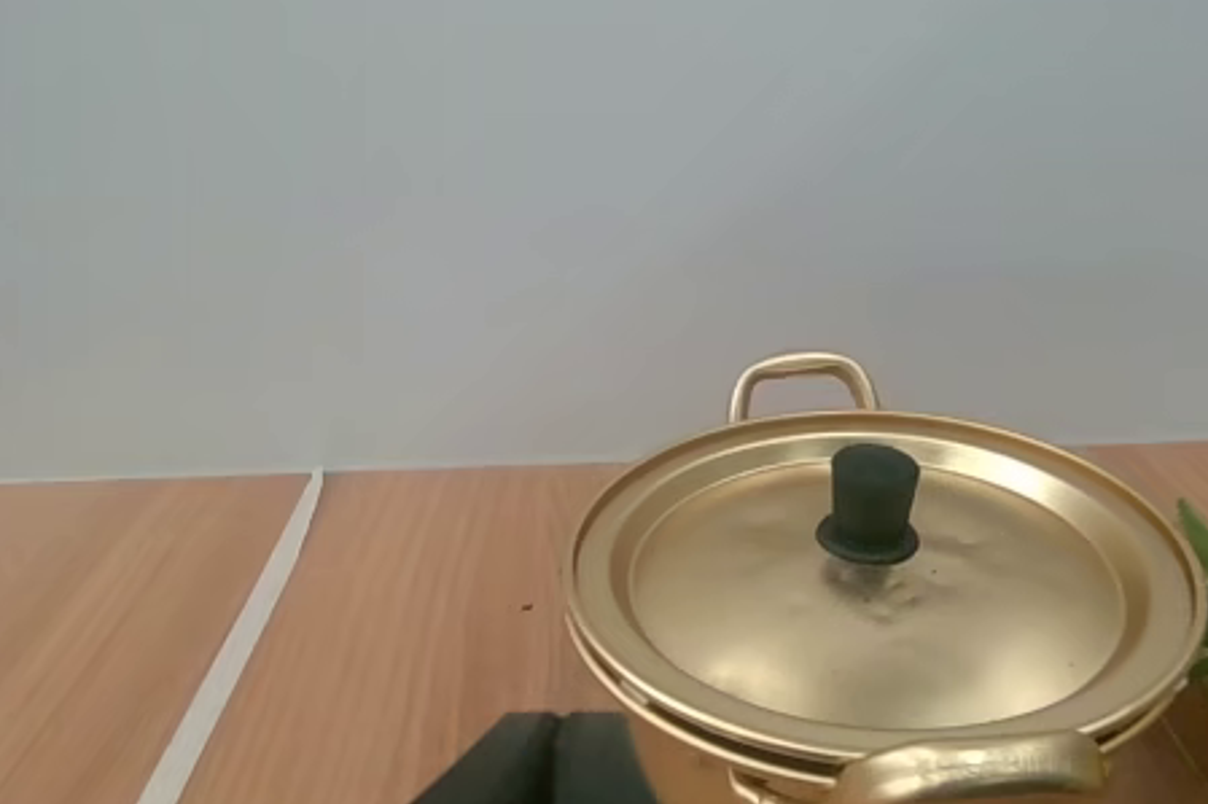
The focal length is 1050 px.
1. If you cut the picture in two and binned the half without the gold lid, which half, right or left, did you bin? Answer in JSON.
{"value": "left"}
2. Suppose the image is cut down the middle and the two halves trade places. Would the part of the pot near x=881, y=633 then sit in the right-hand half? Answer in JSON.
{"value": "no"}
3. Going from the bottom of the image toward the top, which do you get to later: the gold lid or the black knob? Answer in JSON.
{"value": "the black knob"}
4. If the picture were mirrored top-to-bottom, would the black knob then sit nearer the top edge than the gold lid? Answer in JSON.
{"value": "no"}
